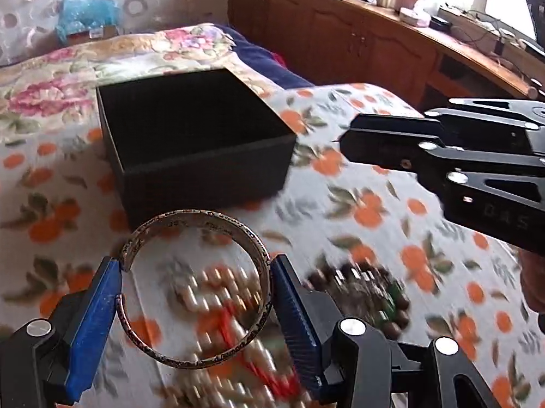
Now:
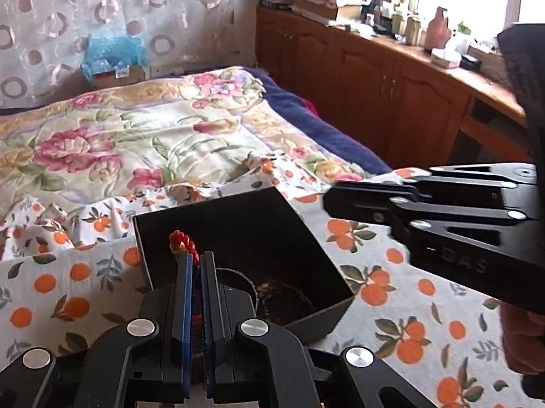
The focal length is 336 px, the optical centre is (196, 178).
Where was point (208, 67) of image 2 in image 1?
[180, 25]
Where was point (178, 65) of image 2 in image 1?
[151, 26]
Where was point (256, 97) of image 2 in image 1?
[226, 49]
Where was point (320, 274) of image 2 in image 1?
[266, 130]
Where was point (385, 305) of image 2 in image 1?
[338, 176]
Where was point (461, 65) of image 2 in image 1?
[431, 25]
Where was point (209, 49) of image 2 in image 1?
[182, 10]
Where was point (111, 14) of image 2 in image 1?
out of view
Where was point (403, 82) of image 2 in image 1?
[372, 39]
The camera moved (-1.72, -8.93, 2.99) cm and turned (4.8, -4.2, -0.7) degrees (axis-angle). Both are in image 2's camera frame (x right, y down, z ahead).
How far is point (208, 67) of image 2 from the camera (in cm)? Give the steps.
Same point in image 1: (180, 25)
Lens distortion: too large to triangulate
Depth by eye: about 209.7 cm
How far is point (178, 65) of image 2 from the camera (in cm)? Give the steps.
Same point in image 1: (151, 26)
Lens distortion: too large to triangulate
Depth by eye: about 205.6 cm
